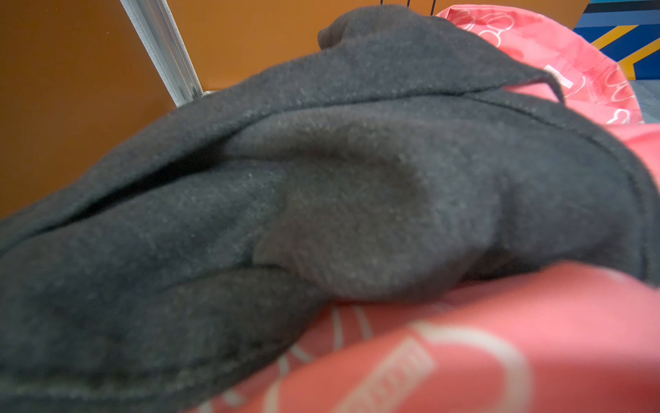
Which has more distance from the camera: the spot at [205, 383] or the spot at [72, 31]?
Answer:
the spot at [72, 31]
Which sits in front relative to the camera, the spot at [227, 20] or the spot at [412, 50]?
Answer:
the spot at [412, 50]
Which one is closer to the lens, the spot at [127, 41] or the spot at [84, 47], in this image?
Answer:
the spot at [84, 47]
